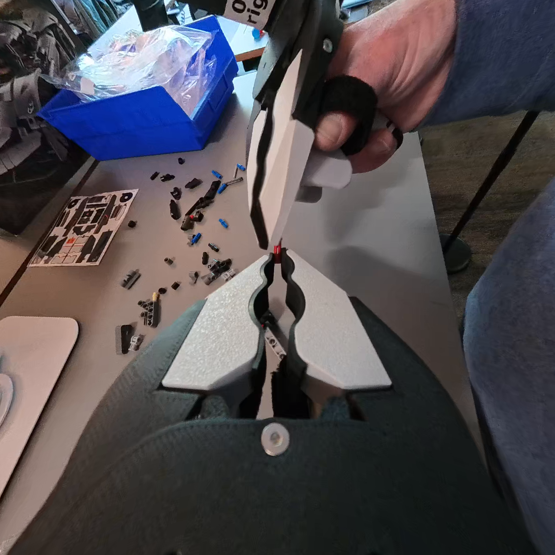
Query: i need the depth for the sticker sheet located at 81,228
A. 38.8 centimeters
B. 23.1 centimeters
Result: A
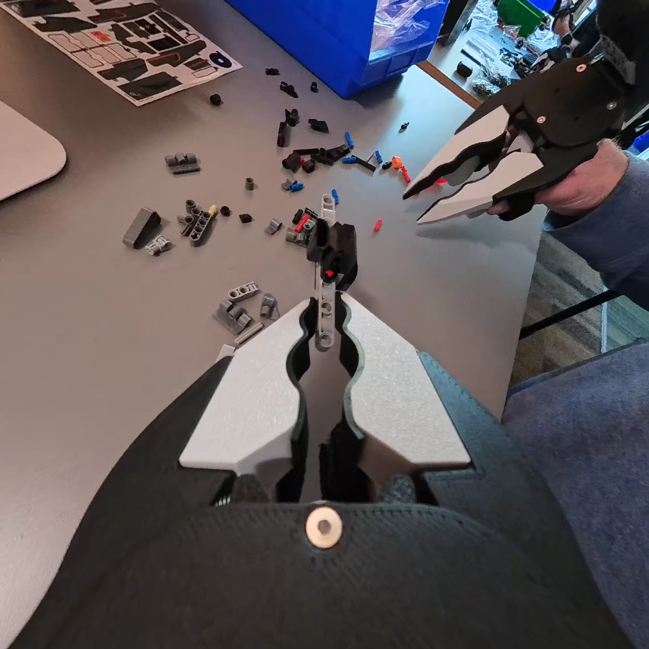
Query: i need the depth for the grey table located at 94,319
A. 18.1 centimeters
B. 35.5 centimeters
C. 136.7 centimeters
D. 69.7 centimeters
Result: A
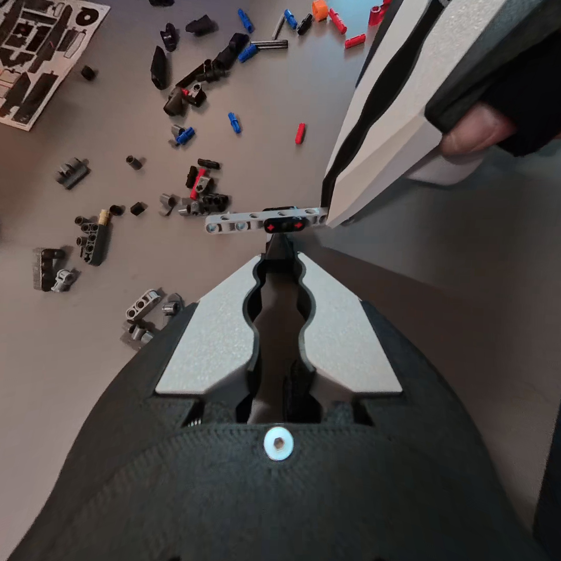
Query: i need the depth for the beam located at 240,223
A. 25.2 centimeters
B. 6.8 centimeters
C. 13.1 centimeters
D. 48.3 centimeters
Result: C
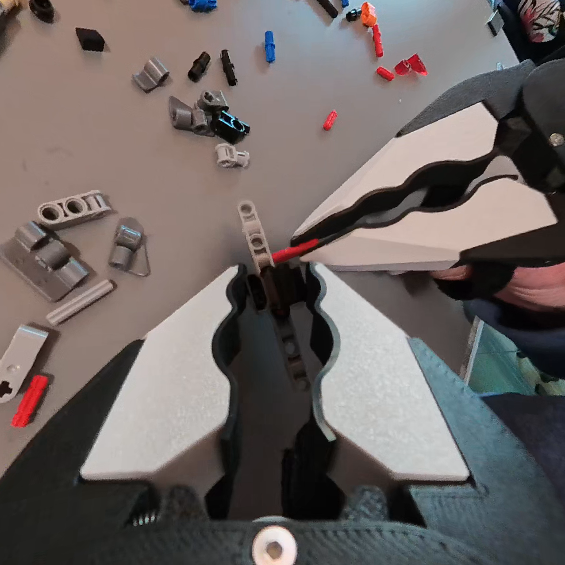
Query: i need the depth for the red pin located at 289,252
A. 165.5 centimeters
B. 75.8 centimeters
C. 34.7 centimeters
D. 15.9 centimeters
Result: D
